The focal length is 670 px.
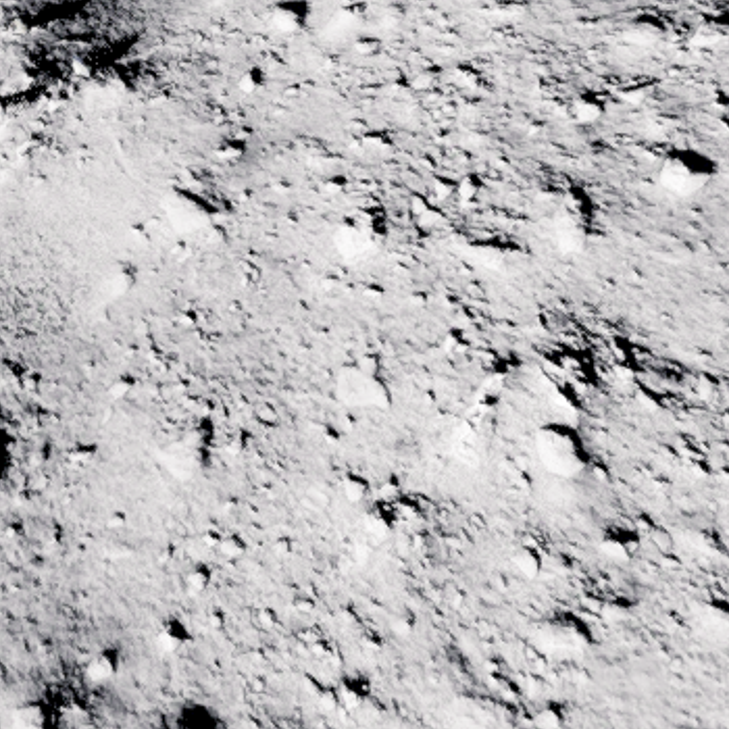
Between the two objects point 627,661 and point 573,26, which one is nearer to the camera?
point 627,661

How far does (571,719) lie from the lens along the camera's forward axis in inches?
32.0

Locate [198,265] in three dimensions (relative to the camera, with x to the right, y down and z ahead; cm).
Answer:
(-30, -19, 125)

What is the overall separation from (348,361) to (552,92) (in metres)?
0.63

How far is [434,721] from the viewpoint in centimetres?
86

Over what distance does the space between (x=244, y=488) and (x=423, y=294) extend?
0.42 m

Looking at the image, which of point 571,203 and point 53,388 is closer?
point 571,203

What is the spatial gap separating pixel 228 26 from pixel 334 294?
81 cm

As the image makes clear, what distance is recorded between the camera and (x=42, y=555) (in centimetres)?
110

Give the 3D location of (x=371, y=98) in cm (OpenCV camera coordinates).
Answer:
(2, -53, 131)

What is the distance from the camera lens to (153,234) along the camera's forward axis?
1318 millimetres

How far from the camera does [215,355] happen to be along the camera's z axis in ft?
3.81

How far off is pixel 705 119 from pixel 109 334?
111 centimetres

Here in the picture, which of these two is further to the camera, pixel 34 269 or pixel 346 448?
pixel 34 269

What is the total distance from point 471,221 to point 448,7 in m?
0.55

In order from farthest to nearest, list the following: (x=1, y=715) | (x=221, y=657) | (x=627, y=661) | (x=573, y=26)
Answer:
(x=573, y=26)
(x=1, y=715)
(x=221, y=657)
(x=627, y=661)

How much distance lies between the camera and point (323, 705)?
0.90m

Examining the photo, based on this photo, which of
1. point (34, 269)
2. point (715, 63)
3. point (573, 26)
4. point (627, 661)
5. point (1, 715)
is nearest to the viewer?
point (627, 661)

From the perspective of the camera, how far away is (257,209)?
50.0 inches

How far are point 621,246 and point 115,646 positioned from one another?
3.18 ft

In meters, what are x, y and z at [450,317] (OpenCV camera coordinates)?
(0.14, -0.08, 1.06)

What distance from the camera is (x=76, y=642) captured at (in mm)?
1029

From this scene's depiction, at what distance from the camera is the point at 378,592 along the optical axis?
93 cm
